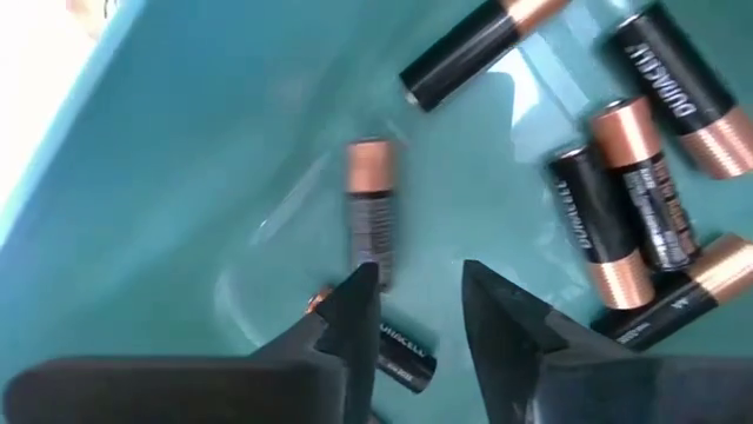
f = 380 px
Move the jaws to point at the coppery-ended battery at x=684, y=87: how far each way? In millimeters, please. Digits only. Use signs: + is right and up.
64, 53
